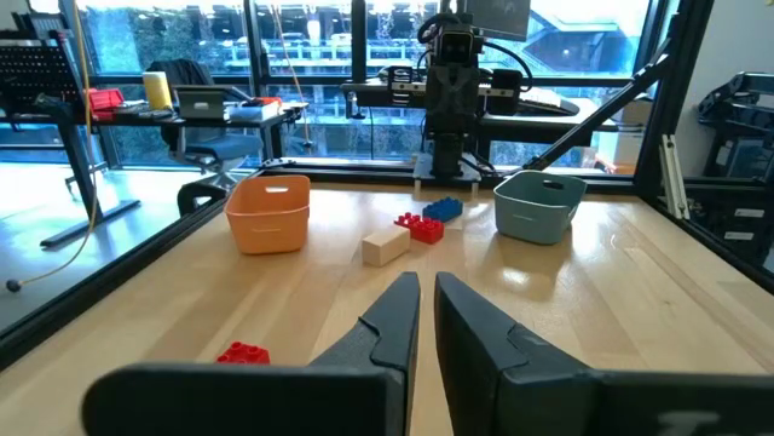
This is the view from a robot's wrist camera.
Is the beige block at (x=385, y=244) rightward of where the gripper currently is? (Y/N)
N.
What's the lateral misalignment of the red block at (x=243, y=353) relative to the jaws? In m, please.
Best guess: 0.128 m left.
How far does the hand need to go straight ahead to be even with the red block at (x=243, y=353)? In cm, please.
Something like 15.8 cm.
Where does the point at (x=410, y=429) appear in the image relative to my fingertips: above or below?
The point at (x=410, y=429) appears below the fingertips in the image.
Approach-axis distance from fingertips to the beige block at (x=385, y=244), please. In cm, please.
34.1 cm in the pointing direction.
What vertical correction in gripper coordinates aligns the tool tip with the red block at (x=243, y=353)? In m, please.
It's 0.148 m down in the gripper's frame.
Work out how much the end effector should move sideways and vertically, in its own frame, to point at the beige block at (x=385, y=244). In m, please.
It's 0.018 m left and 0.132 m down.
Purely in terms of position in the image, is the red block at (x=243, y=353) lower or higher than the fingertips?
The red block at (x=243, y=353) is lower in the image.
